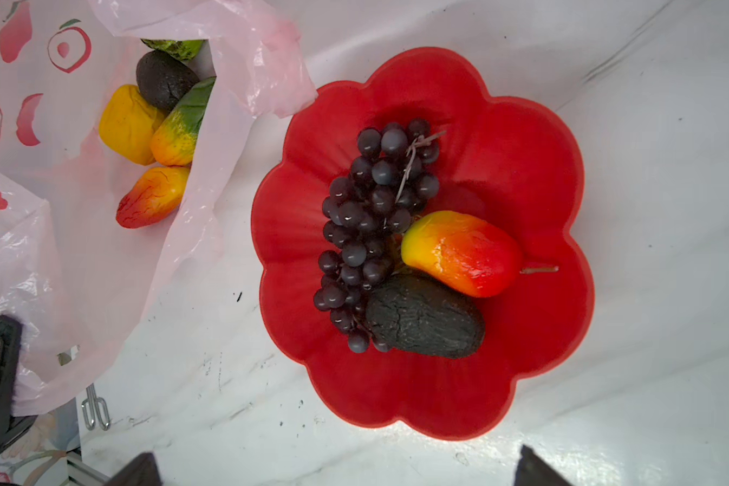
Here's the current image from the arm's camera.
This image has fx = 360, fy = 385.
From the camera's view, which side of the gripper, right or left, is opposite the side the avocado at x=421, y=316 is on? Left
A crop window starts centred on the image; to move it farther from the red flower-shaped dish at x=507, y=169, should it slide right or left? Left
